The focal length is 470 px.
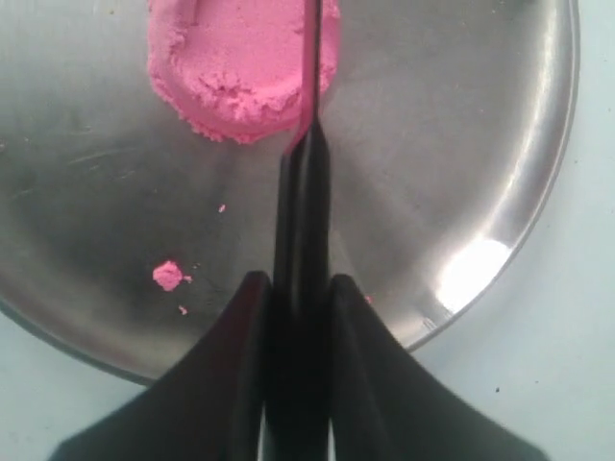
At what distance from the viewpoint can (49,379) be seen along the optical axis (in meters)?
0.17

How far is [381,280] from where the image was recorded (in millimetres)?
204

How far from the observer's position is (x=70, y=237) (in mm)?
171

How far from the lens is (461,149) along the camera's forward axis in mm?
211

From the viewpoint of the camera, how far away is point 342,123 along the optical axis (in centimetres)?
19.7

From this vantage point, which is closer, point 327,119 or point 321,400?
point 321,400

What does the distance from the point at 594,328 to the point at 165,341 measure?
8.12 inches

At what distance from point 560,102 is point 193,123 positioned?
16.4cm

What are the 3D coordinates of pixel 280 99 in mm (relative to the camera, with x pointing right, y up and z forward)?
(-10, 39, 170)

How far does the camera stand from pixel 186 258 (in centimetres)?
18.2

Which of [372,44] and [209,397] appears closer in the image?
[209,397]

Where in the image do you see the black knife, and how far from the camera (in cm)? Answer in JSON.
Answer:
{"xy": [299, 231], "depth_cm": 11.3}

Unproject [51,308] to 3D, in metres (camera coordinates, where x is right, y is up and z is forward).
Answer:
(-0.090, -0.035, 0.168)

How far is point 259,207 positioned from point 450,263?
0.09 metres

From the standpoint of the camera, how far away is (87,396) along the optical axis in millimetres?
178

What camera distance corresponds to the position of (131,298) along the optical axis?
17.7cm

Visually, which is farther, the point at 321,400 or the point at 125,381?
the point at 125,381

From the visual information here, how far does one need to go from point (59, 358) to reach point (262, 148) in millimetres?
109
